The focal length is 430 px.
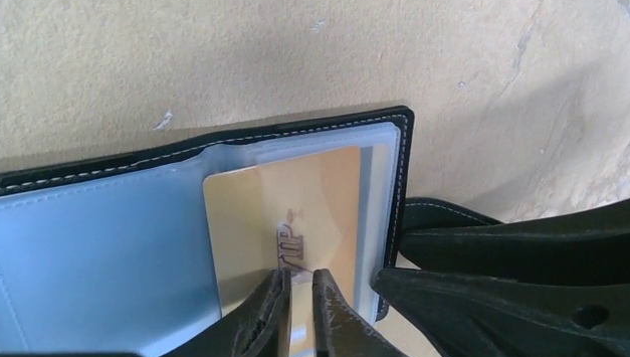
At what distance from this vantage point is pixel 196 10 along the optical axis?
118 mm

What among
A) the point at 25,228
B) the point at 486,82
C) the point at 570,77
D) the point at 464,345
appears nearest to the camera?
the point at 25,228

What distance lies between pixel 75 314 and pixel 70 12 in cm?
8.4

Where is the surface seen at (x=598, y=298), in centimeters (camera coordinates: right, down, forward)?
(8.1, 3.4, 11.8)

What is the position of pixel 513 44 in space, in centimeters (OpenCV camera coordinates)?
(8.4, -5.6, 18.4)

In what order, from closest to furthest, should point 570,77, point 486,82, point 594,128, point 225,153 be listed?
point 225,153 < point 486,82 < point 570,77 < point 594,128

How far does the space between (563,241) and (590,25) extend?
0.388ft

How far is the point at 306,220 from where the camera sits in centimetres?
15.4

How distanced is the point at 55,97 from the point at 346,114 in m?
0.088

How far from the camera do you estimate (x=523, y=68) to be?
19.3cm

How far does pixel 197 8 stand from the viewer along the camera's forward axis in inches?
4.65

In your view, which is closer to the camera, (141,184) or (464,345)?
(141,184)

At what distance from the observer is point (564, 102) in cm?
21.9

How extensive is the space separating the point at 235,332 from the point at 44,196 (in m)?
0.066

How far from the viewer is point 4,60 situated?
0.333ft

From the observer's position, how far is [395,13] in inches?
5.86

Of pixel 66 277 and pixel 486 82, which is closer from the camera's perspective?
pixel 66 277

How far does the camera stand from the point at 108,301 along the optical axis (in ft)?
0.429

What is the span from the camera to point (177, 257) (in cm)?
13.8

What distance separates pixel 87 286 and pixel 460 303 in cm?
12.1

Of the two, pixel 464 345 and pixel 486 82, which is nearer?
pixel 464 345

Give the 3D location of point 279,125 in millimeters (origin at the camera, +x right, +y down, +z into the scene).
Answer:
(-11, -17, 142)

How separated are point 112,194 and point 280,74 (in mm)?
61
